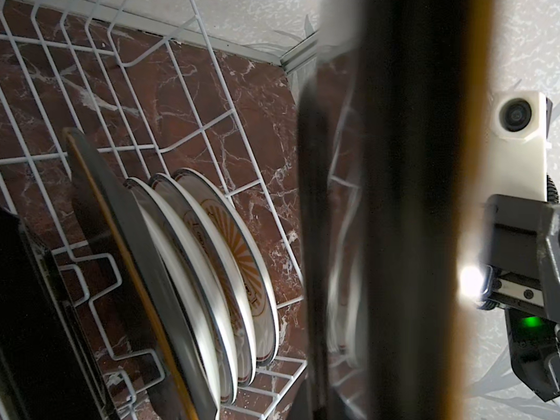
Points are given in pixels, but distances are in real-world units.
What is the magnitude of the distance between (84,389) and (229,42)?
2.132 ft

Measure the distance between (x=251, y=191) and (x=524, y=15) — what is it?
0.58 metres

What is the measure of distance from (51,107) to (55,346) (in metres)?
0.32

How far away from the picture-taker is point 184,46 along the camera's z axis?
583 millimetres

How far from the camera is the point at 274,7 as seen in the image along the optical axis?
647 mm

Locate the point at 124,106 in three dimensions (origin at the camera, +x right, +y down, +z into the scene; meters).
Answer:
(-0.182, -0.120, 0.474)

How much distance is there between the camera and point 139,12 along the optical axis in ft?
1.78

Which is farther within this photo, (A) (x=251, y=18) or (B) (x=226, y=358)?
(A) (x=251, y=18)

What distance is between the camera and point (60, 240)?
379 mm

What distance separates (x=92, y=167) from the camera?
200mm

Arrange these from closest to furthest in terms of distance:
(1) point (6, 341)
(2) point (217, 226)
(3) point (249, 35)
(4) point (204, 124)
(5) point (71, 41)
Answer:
(1) point (6, 341) < (2) point (217, 226) < (5) point (71, 41) < (4) point (204, 124) < (3) point (249, 35)

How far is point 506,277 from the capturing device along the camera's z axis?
215 millimetres

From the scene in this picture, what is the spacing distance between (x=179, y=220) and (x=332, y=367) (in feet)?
0.67

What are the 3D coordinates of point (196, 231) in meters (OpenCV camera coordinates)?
(-0.057, 0.014, 0.275)

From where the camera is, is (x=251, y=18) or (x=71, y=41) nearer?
(x=71, y=41)

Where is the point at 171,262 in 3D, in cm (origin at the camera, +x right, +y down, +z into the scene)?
(-6.3, 3.0, 23.7)

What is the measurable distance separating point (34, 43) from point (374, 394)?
480 millimetres

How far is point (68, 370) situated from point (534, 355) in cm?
32.4

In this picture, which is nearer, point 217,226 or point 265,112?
point 217,226

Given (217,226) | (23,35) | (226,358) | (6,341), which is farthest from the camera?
(23,35)

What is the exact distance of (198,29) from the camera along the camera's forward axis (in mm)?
630

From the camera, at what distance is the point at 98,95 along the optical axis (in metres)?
0.45

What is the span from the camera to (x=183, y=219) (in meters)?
0.28
